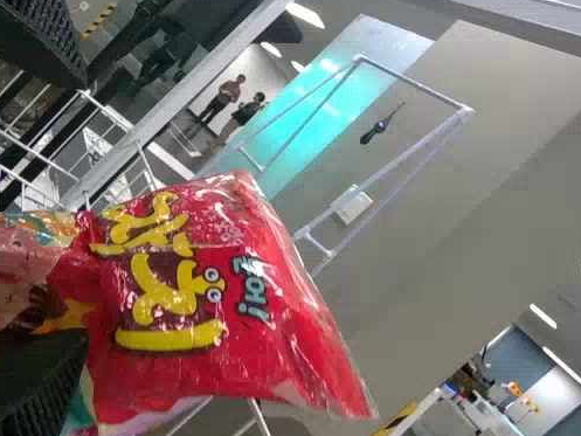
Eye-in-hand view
depth to point (21, 275): 0.17 m
point (75, 326) range from camera: 0.18 m
point (119, 433) depth estimate: 0.20 m
point (119, 433) / point (367, 319) distance: 1.25 m
